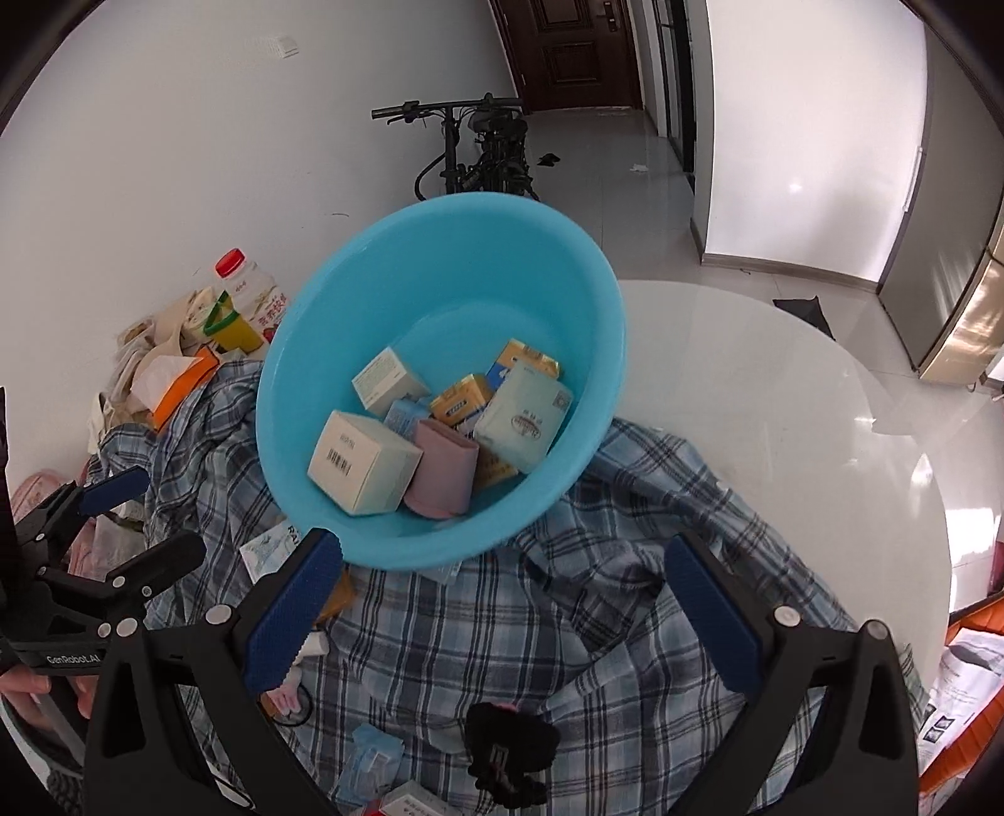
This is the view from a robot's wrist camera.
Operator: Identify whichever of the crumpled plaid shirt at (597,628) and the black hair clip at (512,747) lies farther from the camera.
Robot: The crumpled plaid shirt is the farther one.
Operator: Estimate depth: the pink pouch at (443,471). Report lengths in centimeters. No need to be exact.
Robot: That's 29 centimeters.
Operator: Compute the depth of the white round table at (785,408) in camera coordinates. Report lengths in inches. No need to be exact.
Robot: Roughly 12 inches from the viewpoint.
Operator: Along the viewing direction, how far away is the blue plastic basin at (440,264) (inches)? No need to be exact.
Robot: Somewhere near 14 inches.
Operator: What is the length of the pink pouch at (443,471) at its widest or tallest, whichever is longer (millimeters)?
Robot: Somewhere around 72 millimeters.
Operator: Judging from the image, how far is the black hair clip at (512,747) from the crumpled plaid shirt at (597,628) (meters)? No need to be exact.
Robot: It's about 0.11 meters.
